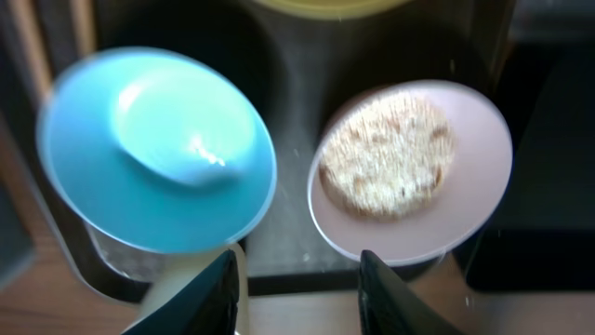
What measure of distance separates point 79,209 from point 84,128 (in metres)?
0.046

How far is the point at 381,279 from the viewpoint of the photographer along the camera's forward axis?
7.6 centimetres

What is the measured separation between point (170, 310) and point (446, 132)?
7.64 inches

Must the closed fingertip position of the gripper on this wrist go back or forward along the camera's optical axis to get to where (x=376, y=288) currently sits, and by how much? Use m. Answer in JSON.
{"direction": "back", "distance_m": 0.017}

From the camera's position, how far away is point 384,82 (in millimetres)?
196

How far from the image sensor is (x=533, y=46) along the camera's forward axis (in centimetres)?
18.8

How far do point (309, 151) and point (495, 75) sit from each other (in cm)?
13.2

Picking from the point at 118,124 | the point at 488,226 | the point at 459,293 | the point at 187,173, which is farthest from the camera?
the point at 459,293

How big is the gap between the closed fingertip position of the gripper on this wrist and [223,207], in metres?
0.123

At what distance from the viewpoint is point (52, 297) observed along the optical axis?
0.870 ft

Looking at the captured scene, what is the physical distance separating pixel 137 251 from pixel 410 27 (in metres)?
0.259

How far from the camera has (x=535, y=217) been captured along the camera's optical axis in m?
0.250

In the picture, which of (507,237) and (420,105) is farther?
(507,237)

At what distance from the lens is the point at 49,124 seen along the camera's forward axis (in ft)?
0.481

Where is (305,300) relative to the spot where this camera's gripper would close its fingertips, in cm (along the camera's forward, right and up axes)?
(19.2, 1.0, -9.3)

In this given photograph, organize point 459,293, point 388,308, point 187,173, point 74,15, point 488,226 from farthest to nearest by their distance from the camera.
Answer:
point 459,293 > point 488,226 > point 187,173 > point 74,15 > point 388,308

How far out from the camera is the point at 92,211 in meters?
0.174

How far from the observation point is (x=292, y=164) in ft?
0.715

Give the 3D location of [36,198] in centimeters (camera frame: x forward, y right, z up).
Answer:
(21.9, -19.0, -2.4)

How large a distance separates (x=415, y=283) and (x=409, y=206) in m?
0.099

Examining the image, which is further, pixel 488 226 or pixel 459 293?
pixel 459 293

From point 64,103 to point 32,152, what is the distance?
0.085 m

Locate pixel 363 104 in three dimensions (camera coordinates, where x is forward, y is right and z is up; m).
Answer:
(0.186, 0.042, 0.038)

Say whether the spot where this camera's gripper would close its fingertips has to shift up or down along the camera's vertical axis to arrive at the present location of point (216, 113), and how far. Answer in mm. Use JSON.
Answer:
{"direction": "up", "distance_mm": 69}

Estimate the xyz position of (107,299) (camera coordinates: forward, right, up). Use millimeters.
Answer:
(267, -167, -119)

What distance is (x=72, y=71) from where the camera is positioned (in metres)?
0.179

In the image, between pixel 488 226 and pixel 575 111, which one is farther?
pixel 488 226
